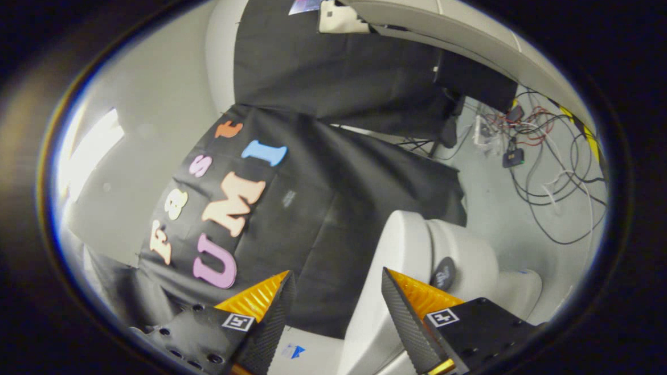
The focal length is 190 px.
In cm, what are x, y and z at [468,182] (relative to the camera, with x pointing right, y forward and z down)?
(74.1, 83.4, -4.4)

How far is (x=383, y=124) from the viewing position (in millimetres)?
1107

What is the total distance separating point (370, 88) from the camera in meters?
0.95

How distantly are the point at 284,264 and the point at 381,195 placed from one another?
621mm

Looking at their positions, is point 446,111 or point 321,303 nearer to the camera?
point 321,303

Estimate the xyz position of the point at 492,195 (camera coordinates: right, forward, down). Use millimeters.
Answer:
(655, 563, 22)

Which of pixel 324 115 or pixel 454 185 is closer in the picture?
pixel 454 185

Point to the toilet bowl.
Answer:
(473, 260)

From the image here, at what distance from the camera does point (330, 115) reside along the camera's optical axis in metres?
1.16

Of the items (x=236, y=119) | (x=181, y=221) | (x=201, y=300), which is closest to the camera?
(x=201, y=300)

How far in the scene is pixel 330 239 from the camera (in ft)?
2.73

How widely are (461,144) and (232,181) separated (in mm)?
1483

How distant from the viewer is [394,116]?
1.05 m

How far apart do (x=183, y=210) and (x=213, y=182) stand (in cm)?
31.5

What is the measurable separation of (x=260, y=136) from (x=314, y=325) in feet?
4.27

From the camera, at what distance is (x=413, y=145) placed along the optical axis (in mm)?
1188

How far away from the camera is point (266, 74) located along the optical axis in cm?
103.1

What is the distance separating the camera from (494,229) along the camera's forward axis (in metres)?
0.48

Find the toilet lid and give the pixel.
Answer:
[379,305]
